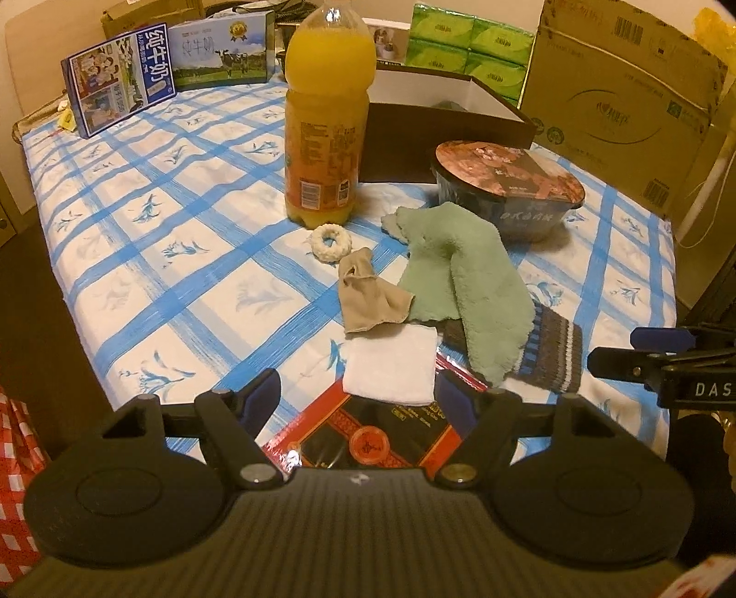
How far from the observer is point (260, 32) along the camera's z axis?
26.06 inches

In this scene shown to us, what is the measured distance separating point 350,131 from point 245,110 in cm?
45.6

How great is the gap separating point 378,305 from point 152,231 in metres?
0.30

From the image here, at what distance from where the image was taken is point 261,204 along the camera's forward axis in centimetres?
41.6

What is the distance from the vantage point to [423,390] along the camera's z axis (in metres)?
0.27

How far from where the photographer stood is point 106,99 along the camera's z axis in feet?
1.83

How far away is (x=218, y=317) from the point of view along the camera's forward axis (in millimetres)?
302

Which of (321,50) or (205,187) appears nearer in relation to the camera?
(321,50)

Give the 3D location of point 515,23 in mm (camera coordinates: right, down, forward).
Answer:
(553, -946, 837)

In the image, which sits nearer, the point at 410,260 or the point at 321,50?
the point at 321,50

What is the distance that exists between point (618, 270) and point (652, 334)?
0.867 feet

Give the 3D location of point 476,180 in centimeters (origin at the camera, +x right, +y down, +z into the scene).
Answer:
(12.4, -11.8, 33.5)

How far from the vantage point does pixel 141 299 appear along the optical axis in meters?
0.30

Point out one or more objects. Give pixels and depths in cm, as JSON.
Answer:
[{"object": "blue-and-white checked cloth", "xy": [161, 239], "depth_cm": 36.3}, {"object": "checked tablecloth", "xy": [175, 257], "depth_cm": 34.6}, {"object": "large cardboard box", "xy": [620, 96], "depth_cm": 43.7}]

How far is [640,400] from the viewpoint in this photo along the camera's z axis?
0.26m

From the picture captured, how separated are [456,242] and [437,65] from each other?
0.55 meters

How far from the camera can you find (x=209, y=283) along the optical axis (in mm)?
328

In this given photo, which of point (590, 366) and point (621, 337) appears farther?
point (621, 337)
